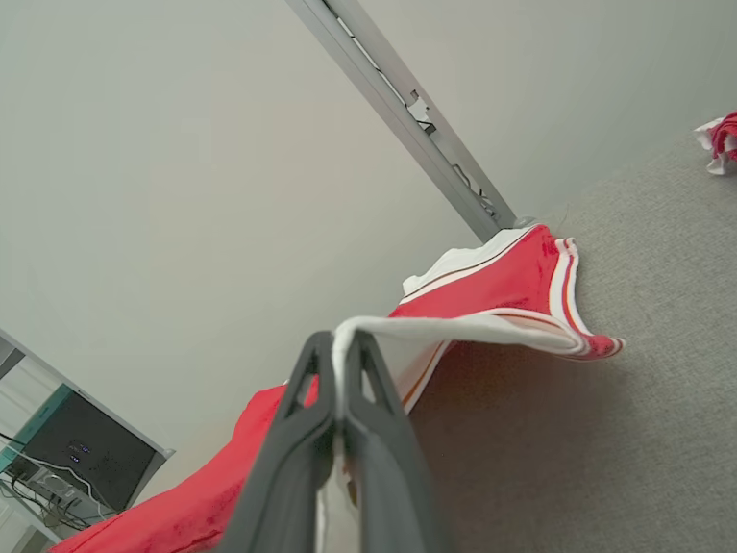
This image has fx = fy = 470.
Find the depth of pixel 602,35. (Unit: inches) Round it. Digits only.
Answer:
24
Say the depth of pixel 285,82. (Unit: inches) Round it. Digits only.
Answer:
26
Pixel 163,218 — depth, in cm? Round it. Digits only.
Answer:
79
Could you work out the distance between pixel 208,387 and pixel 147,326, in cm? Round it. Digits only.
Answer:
18
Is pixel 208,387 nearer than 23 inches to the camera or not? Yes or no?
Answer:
No.
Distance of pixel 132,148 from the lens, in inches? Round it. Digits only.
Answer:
29
